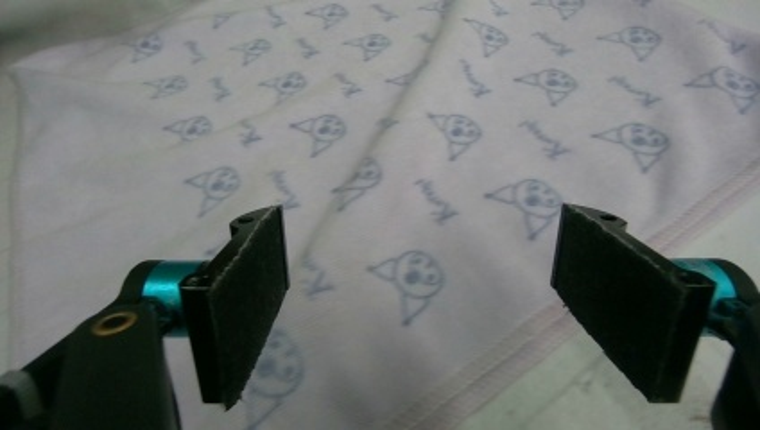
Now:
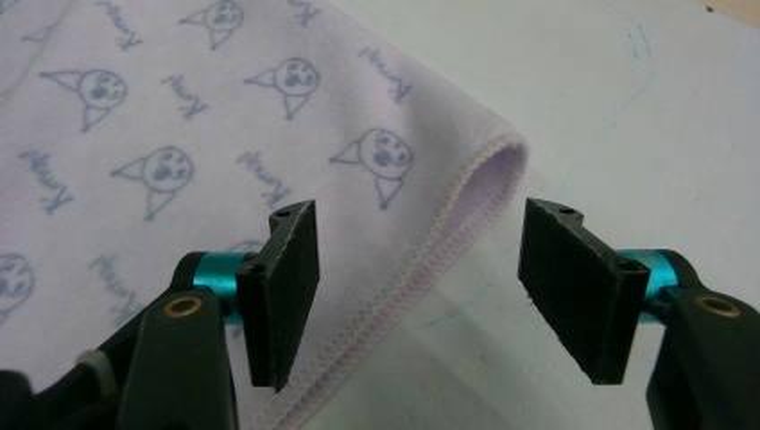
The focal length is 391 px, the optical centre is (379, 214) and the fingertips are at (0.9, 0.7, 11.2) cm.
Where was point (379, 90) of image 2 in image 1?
[719, 45]
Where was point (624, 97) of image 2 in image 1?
out of view
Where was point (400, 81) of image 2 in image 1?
[733, 42]
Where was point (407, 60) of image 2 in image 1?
[737, 30]
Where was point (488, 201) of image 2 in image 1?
out of view
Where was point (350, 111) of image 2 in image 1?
[696, 55]
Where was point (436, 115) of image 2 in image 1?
out of view
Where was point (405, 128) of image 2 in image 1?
[744, 69]
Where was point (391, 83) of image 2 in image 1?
[726, 43]
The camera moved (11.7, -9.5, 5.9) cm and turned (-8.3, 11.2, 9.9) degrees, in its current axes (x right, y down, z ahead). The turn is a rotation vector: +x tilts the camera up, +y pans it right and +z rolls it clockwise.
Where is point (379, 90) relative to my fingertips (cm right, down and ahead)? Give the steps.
In image 1: (719, 45)
Lens distortion: small
Corrected for the turn = (719, 45) rotated by (8.3, -11.2, -9.9) degrees = (589, -47)
Parallax in x = 589 - 379 = 210 px
Pixels from centre = 589 - 379 = 210 px
Depth = (focal length * move right - pixels from centre * move ahead) / parallax = (391 * 11.7 - 210 * 5.9) / 210 = (4574.7 - 1239) / 210 = 3335.7 / 210 = 15.9 cm
Right of the camera = (x - centre x) * depth / focal length = (379 - 379) * 15.9 / 391 = 0.0 cm
Down from the camera = (y - centre y) * depth / focal length = (90 - 214) * 15.9 / 391 = -5.0 cm
Offset = (right, down, depth) - fingertips = (0.0, -5.0, 15.9) - (0.9, 0.7, 11.2) = (-0.9, -5.7, 4.7) cm
Between the fingers? no
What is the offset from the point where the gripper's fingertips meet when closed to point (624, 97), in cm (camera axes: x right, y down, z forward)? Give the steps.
In image 1: out of view, so can't triangulate
Depth: about 15.6 cm
Right of the camera = (x - centre x) * depth / focal length = (624 - 379) * 15.6 / 391 = 9.8 cm
Down from the camera = (y - centre y) * depth / focal length = (97 - 214) * 15.6 / 391 = -4.7 cm
Offset = (right, down, depth) - fingertips = (9.8, -4.7, 15.6) - (0.9, 0.7, 11.2) = (8.9, -5.4, 4.4) cm
Between the fingers? no
